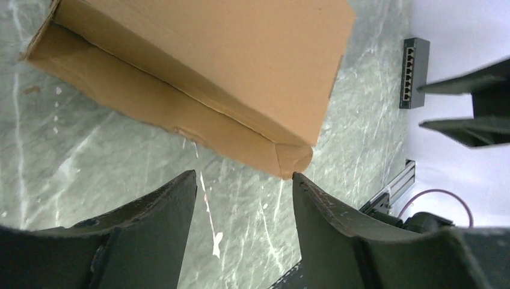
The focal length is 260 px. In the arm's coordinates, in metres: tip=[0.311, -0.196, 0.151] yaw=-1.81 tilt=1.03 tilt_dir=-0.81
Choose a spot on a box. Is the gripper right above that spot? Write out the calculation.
Box: at (216, 69)
Where the gripper would land: (156, 155)
Error right in the picture ≈ 0.024 m
Error up in the picture ≈ 0.073 m
Picture right, in the arm's axes = (cos(yaw), sin(yaw)) = (cos(-1.81), sin(-1.81)) = (-0.237, -0.972)
Picture up, in the arm's axes = (-sin(yaw), cos(yaw)) = (0.972, -0.237)
Move = error right × picture right + error up × picture up = 0.024 × (-0.237, -0.972) + 0.073 × (0.972, -0.237) = (0.065, -0.041) m
New position = tip + move = (0.311, -0.196) + (0.065, -0.041) = (0.376, -0.237) m
Distance to move = √(0.065² + (-0.041)²) = 0.077 m
Lined up (within 0.02 m)? 0.077 ≥ 0.02, so no
